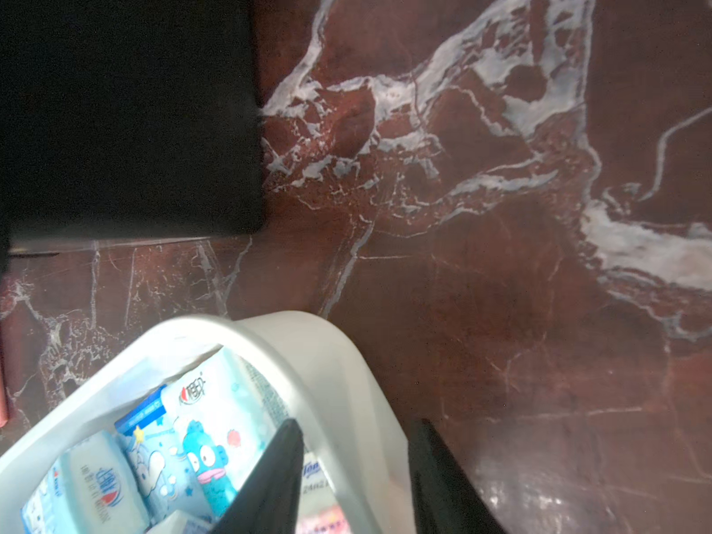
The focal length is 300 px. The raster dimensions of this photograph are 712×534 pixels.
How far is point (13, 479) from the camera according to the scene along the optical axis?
153 millimetres

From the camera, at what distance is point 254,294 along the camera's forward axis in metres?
0.17

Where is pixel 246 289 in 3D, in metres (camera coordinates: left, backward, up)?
(0.062, -0.169, -0.012)

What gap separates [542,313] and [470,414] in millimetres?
49

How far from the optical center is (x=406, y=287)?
134 millimetres

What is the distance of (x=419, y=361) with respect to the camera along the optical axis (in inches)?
5.29

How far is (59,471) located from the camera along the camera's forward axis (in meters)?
0.14

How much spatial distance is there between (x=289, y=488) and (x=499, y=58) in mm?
152

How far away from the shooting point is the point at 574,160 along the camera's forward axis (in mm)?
108

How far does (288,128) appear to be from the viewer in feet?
0.50

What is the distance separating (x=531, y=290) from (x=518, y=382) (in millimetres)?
35

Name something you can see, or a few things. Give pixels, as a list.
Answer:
- storage box (256, 329)

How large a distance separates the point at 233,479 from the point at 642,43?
218 millimetres

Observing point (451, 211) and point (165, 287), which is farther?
point (165, 287)

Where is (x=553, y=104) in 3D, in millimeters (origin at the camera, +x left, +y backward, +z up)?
(-72, -109, 55)

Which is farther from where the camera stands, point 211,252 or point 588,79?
point 211,252

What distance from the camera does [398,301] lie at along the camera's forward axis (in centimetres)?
13.6
